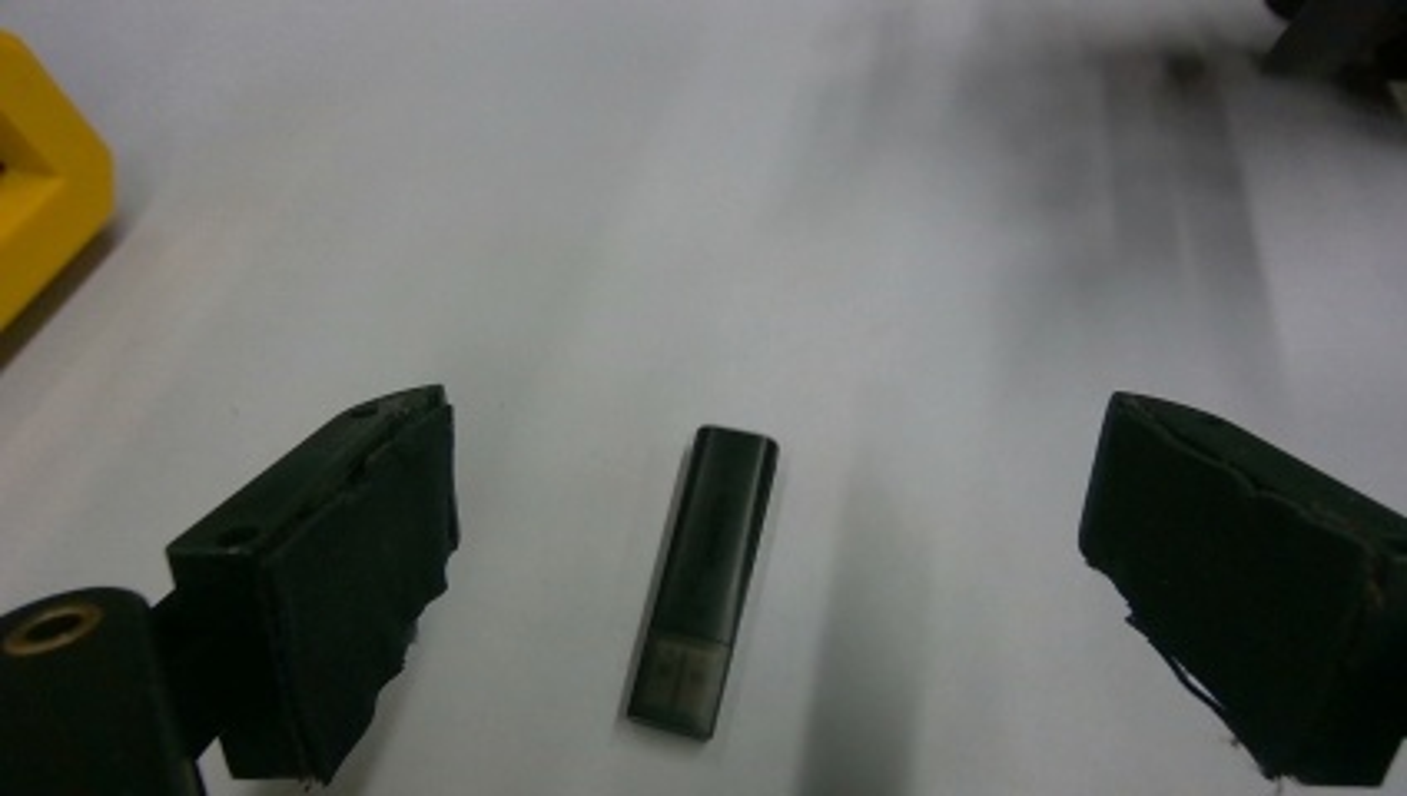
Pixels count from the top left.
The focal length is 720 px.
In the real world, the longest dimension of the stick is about 0.06 m.
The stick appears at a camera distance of 0.14 m.
